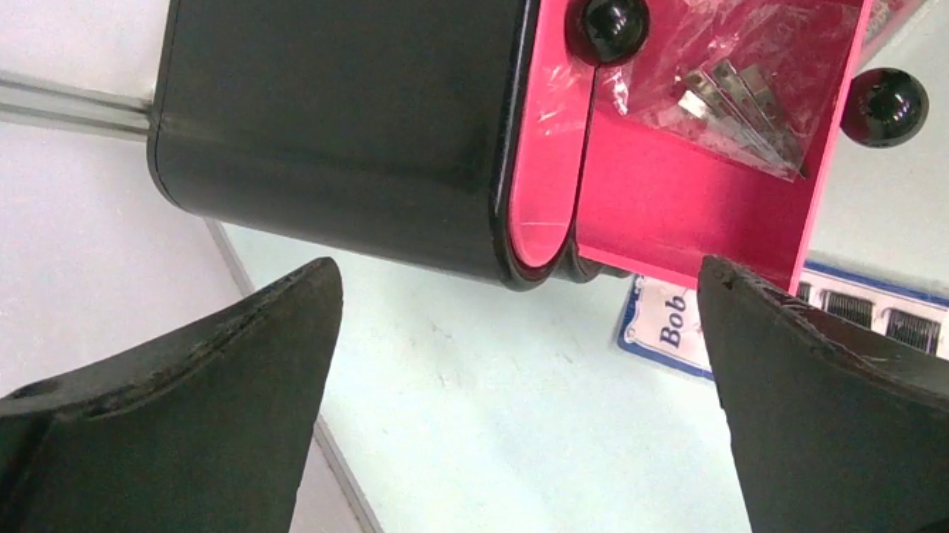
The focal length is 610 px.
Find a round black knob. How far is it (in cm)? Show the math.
Position in the image: (887, 95)
Edges: (874, 147), (898, 69)
Apparent size = √((898 − 874)² + (147 − 69)²) = 82 px
True size ≈ 2.9 cm
Distance from the camera = focal length × true size / apparent size = 610 × 2.9 / 82 = 21.6 cm
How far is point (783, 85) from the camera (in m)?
0.26
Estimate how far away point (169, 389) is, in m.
0.08
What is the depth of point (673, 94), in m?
0.28
